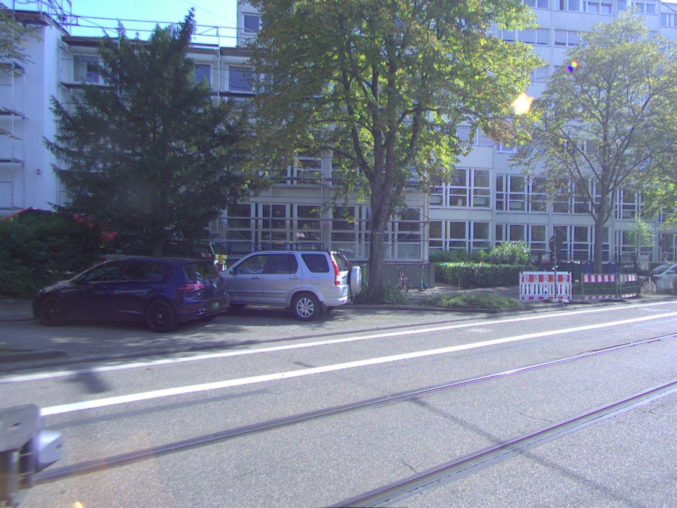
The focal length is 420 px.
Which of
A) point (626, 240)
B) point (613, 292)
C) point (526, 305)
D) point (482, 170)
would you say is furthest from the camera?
point (626, 240)

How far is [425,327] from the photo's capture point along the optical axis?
350 inches

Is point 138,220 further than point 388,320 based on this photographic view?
Yes

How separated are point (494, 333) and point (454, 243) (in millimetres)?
22942

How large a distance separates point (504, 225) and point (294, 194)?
18337mm

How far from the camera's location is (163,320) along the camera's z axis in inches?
353

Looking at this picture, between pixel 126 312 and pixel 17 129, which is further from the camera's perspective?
pixel 126 312

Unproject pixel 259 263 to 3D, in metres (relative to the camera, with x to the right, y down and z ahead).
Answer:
(-2.00, 0.23, 10.74)

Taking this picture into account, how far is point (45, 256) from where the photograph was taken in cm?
169

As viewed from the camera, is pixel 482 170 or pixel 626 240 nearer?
pixel 482 170

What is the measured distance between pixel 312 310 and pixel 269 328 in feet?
4.78

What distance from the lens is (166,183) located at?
12.7 meters

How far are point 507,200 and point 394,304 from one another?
79.9ft

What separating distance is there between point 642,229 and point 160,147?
3778cm

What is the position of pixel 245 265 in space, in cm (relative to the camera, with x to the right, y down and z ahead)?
(-236, 29, 1075)

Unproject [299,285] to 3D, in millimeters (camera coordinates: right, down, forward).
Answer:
(-904, 713, 9973)

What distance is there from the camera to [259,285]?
10.3 m

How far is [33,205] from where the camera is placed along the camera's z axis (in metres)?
1.48

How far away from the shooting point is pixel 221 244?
71.6 feet

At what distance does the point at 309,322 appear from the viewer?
370 inches

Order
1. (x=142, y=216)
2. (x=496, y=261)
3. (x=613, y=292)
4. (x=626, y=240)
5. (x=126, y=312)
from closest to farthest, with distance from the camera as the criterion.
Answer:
(x=126, y=312) < (x=142, y=216) < (x=613, y=292) < (x=496, y=261) < (x=626, y=240)

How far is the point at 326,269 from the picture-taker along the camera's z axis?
994cm

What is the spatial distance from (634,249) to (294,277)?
39.2m
